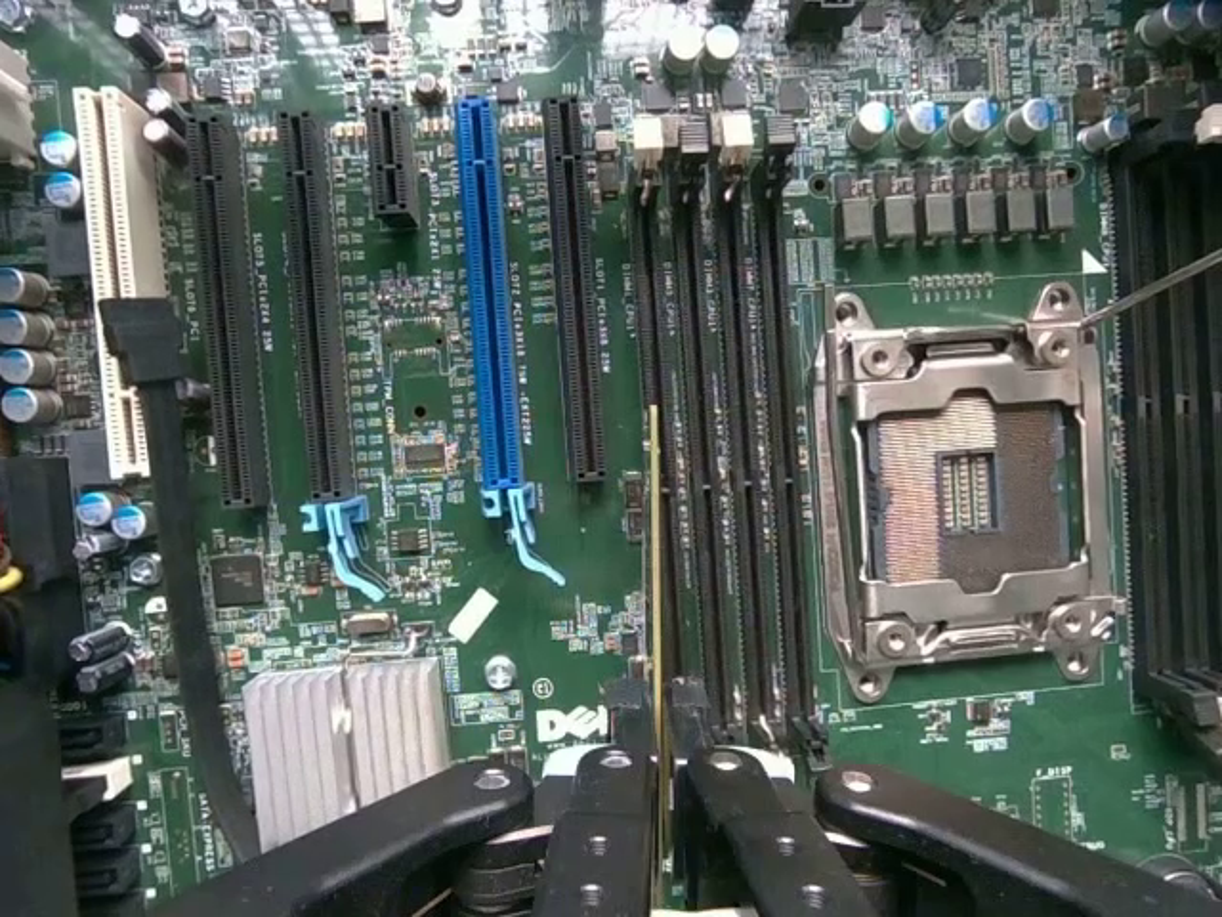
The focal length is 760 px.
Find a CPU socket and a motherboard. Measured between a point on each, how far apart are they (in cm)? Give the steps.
CPU socket: pixel (961, 434), depth ≈ 18.9 cm
Motherboard: pixel (634, 342), depth ≈ 18.6 cm
Difference across the image ≈ 8.5 cm
Depth difference = 18.9 - 18.6 = 0.3 cm
Straight-line distance = √(difference across the image² + depth difference²) = √(8.5² + 0.3²) = 8.5 cm
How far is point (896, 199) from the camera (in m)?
0.182
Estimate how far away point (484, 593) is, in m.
0.185
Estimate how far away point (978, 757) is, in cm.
19.5
